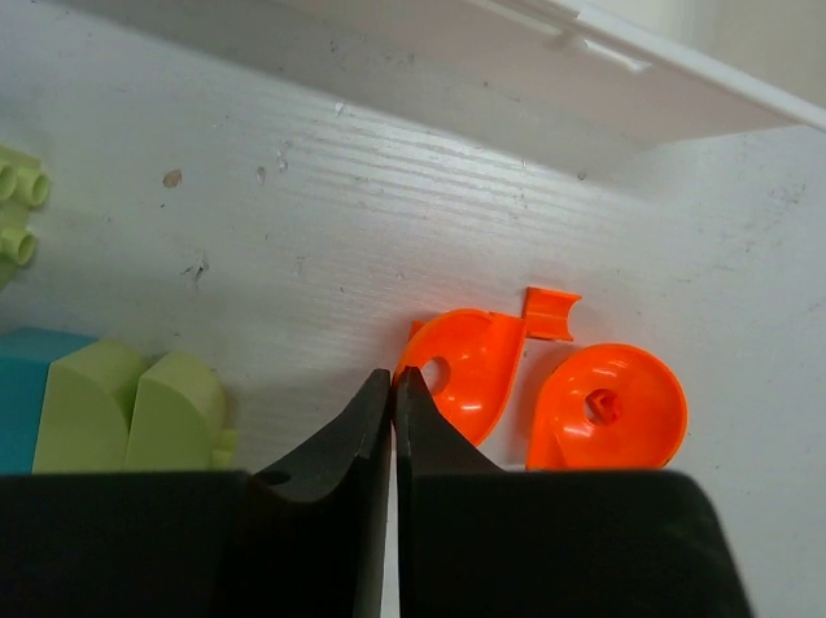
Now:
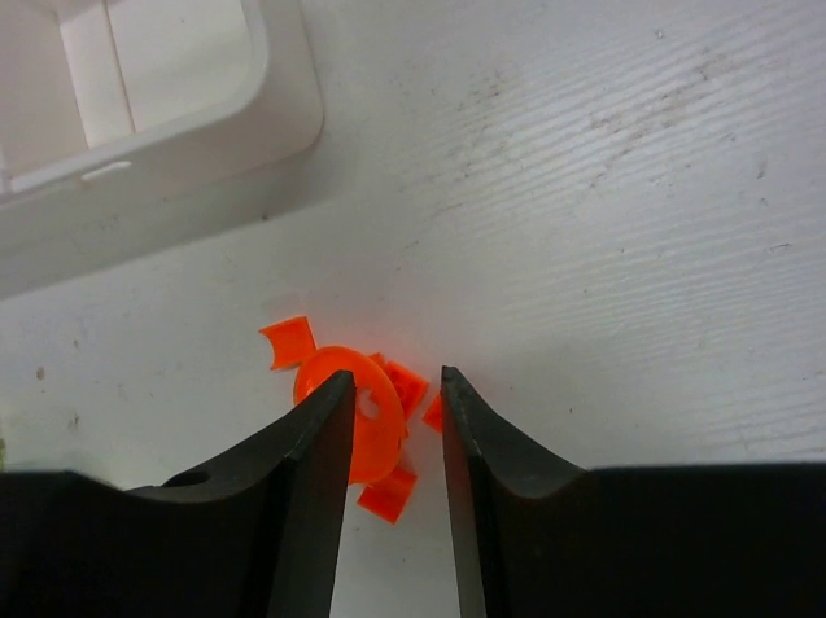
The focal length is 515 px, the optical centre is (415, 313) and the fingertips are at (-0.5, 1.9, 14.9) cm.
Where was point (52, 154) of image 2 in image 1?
out of view
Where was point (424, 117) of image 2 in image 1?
[745, 183]
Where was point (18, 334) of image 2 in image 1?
[165, 107]
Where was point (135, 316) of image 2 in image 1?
[370, 187]
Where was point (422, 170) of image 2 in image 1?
[721, 225]
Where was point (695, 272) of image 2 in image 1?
out of view
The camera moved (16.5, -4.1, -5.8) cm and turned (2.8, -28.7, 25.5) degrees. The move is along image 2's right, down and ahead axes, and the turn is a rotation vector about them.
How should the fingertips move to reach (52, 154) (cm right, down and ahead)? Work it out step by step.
In image 1: out of view, so can't triangulate
Estimated depth: about 18.6 cm
Right of the camera: about -13.3 cm
Down from the camera: about -5.8 cm
Offset = (right, down, depth) - fingertips = (-13.3, -5.8, 18.6) - (-0.5, 1.9, 14.9) = (-12.8, -7.7, 3.7) cm
Between the fingers? no
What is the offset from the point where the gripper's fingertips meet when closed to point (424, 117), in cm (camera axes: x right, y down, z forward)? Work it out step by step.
In image 1: (745, 183)
Lens distortion: small
Corrected for the turn = (745, 183) rotated by (-2.8, 28.7, -25.5) degrees = (1136, -149)
Shift in x = 1136 - 424 = 712 px
Pixels from centre = 1136 - 415 = 721 px
Depth = (focal length * move right - pixels from centre * move ahead) / shift = (515 * 16.5 - 721 * (-5.8)) / 712 = (8497.5 - (-4181.8)) / 712 = 12679.3 / 712 = 17.8 cm
Right of the camera = (x - centre x) * depth / focal length = (424 - 415) * 17.8 / 515 = 0.3 cm
Down from the camera = (y - centre y) * depth / focal length = (117 - 313) * 17.8 / 515 = -6.8 cm
Offset = (right, down, depth) - fingertips = (0.3, -6.8, 17.8) - (-0.5, 1.9, 14.9) = (0.8, -8.7, 2.9) cm
Between the fingers? no
